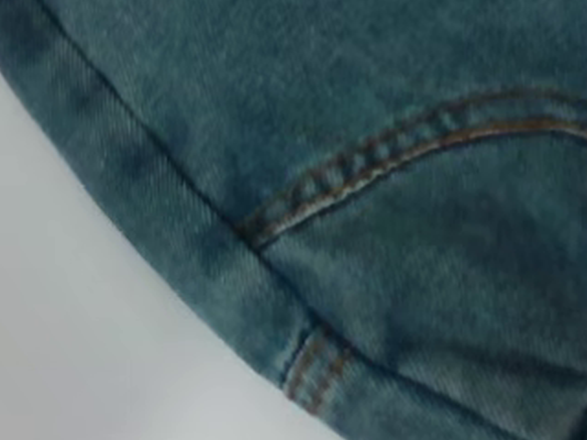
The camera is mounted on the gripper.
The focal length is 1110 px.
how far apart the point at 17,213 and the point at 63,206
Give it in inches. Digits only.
0.5
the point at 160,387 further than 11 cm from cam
Yep
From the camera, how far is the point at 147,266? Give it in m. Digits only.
0.269
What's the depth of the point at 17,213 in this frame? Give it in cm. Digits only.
27.9
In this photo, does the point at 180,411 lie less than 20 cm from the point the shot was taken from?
Nope
